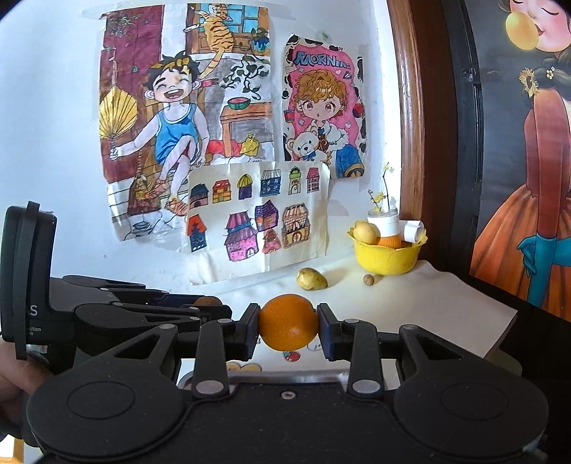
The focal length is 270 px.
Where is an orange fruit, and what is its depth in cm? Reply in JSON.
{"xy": [288, 323], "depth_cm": 12.6}
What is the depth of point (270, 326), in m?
0.127
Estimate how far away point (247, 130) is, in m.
0.536
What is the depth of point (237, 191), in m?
0.560
